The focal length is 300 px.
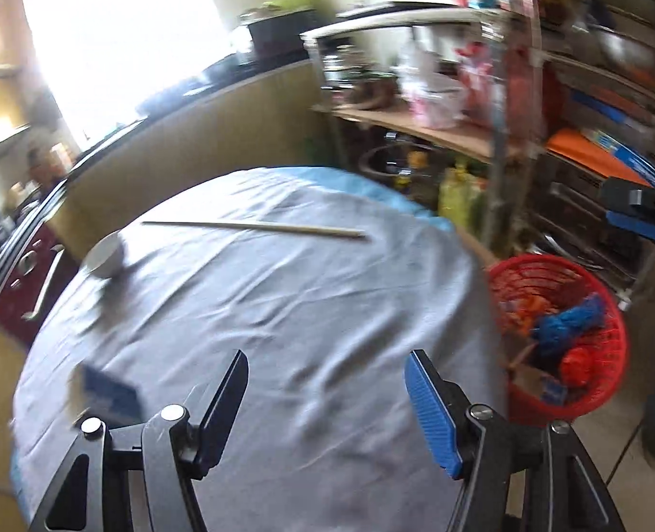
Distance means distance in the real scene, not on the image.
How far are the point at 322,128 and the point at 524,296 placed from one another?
1465mm

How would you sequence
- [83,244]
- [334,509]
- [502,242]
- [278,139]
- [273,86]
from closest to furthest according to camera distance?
1. [334,509]
2. [502,242]
3. [83,244]
4. [273,86]
5. [278,139]

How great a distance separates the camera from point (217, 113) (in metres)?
1.24

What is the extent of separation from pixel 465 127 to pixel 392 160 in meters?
0.41

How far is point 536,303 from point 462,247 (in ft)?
0.59

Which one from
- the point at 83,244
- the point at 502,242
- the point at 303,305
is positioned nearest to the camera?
the point at 303,305

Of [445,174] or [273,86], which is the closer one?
[445,174]

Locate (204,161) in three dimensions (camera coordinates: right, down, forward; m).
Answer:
(-0.618, -0.535, 1.342)

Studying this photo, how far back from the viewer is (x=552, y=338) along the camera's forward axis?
12.04 inches

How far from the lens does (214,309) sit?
0.35 meters

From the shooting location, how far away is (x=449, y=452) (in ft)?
0.21

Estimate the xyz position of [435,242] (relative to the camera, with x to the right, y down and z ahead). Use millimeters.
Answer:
(124, -28, 322)

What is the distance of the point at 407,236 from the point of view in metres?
0.34

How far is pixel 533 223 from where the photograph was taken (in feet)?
1.71

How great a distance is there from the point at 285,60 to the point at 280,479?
1.69 m

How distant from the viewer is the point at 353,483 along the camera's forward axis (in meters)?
0.18

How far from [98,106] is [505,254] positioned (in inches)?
90.62

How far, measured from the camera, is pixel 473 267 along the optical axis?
0.29 m

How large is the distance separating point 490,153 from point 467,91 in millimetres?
162

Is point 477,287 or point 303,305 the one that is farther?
point 303,305

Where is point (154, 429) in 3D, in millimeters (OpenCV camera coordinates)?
(-48, 44, 62)

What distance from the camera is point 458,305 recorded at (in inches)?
10.43

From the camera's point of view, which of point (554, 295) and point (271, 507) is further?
point (554, 295)
